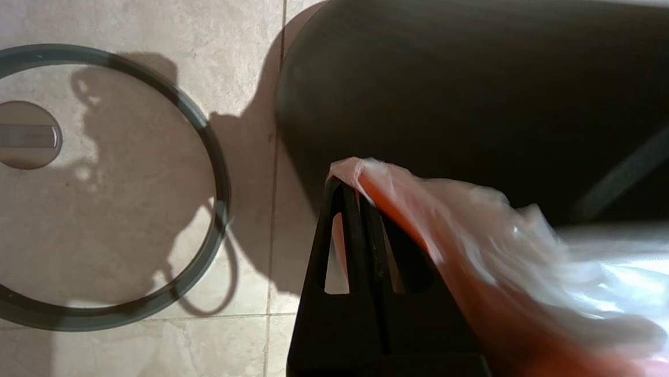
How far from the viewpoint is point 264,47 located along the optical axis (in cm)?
36.0

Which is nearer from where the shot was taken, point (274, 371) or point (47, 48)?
point (47, 48)

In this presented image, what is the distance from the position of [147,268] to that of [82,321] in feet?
0.260

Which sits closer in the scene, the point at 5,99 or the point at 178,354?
the point at 5,99

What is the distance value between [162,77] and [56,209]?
153 millimetres

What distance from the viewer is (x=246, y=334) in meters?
0.400

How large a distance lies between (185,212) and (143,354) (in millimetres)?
156

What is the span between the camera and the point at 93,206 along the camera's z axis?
0.337 m

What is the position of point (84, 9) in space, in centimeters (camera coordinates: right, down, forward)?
(-21.2, -15.2, 31.4)

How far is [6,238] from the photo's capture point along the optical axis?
0.320 meters

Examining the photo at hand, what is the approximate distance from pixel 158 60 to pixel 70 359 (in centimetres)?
30.0

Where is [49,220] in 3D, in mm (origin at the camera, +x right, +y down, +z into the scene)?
(-258, 29, 328)

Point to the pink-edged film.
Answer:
[471, 233]

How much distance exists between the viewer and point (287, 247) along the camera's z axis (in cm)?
39.4

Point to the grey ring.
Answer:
(86, 187)

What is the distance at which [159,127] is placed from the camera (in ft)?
1.127

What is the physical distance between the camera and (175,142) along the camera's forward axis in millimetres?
349

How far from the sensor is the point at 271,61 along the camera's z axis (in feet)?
1.192
